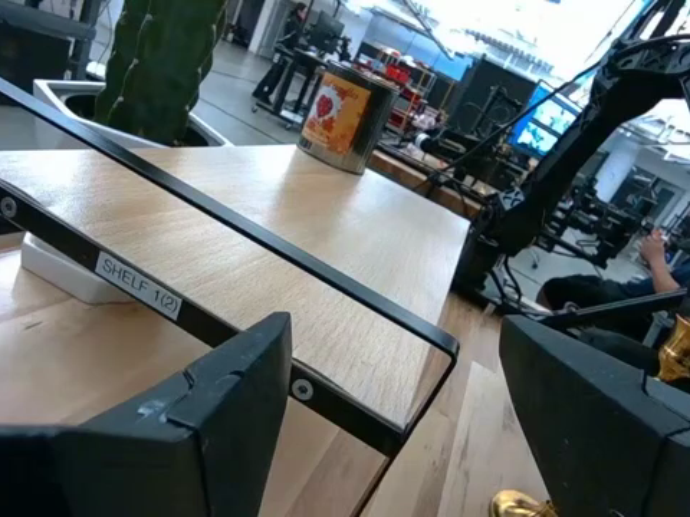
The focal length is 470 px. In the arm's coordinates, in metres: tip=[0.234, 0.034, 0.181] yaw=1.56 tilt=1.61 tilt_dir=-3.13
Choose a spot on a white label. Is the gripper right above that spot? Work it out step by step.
White label: pixel (115, 272)
Spot straight below the gripper: (329, 467)
Gap right in the image: about -0.088 m
Gap up in the image: about 0.060 m
Image right, in the arm's axes = (cos(yaw), sin(yaw)) = (cos(1.56), sin(1.56)) = (0.011, 1.000)
Image up, in the arm's axes = (-sin(yaw), cos(yaw)) = (-1.000, 0.011)
Move = gap right * image right + gap up * image up = -0.088 * (0.011, 1.000) + 0.060 * (-1.000, 0.011) = (-0.061, -0.087) m
Goal = tip + move = (0.234, 0.034) + (-0.061, -0.087) = (0.173, -0.053) m
Distance to move = sqrt((-0.061)^2 + (-0.087)^2) = 0.106 m
Lined up (within 0.02 m)? 0.106 >= 0.02, so no
